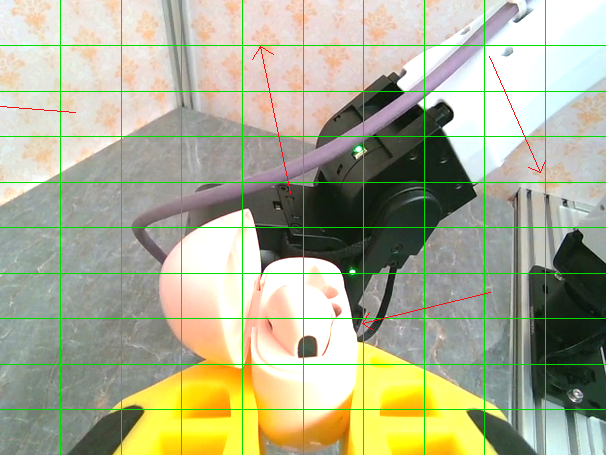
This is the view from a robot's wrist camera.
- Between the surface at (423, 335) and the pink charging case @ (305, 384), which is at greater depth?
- the surface at (423, 335)
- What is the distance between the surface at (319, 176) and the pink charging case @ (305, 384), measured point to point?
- 19.0 centimeters
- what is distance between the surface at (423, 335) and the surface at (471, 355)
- 5.4 centimeters
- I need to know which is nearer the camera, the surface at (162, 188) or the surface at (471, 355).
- the surface at (471, 355)
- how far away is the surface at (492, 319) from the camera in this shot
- 44.9 centimeters
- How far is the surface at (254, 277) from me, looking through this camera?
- 9.0 centimeters
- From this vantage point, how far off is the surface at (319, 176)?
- 24.2 centimeters
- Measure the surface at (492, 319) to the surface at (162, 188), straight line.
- 51.0 centimeters
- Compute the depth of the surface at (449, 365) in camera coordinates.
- 40.0 centimeters
